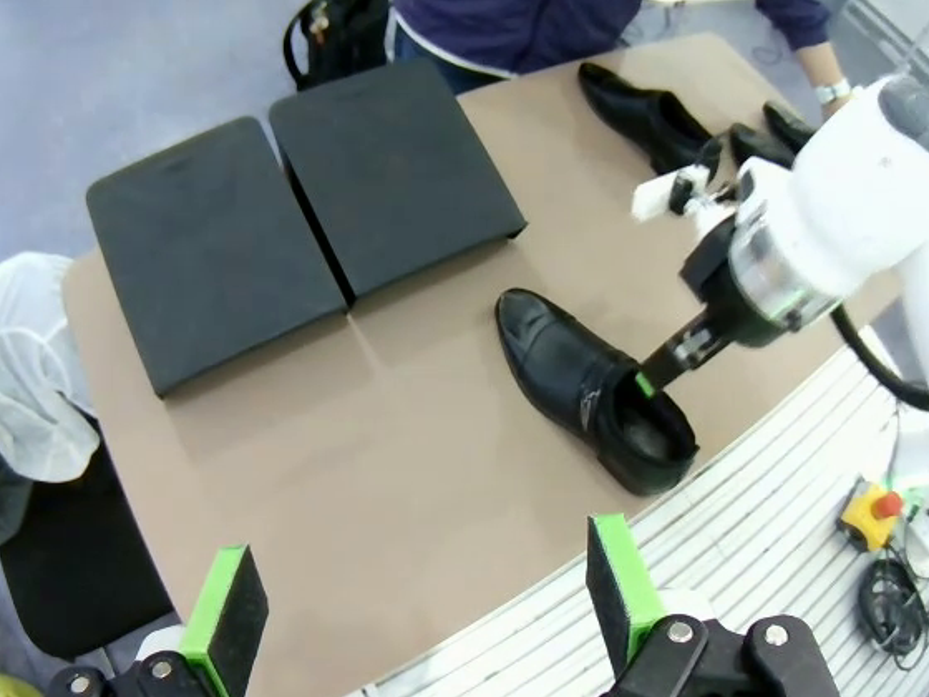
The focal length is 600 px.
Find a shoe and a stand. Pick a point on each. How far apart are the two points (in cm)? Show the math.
Shoe: at (578, 374), depth: about 58.7 cm
Stand: at (304, 216), depth: about 63.7 cm
Difference in the image plane: about 33.2 cm
Depth difference = 63.7 - 58.7 = 5.0 cm
Total distance = sqrt(difference in the image plane^2 + depth difference^2) = sqrt(33.2^2 + 5.0^2) = 33.6 cm
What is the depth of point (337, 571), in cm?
56.6
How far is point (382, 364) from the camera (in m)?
0.647
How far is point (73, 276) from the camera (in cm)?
66.2
